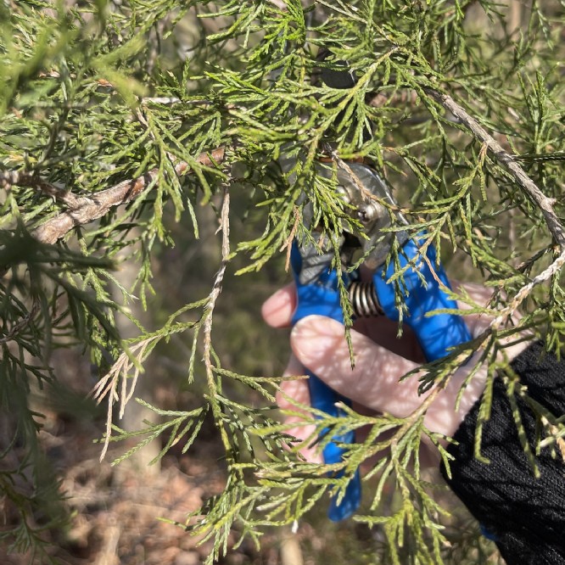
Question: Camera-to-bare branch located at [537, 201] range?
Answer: About 310mm from the camera.

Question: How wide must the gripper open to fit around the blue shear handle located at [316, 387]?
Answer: The blue shear handle located at [316, 387]: about 19mm.

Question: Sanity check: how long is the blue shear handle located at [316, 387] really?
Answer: It's 130mm long.

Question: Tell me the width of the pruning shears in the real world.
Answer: About 67mm across.

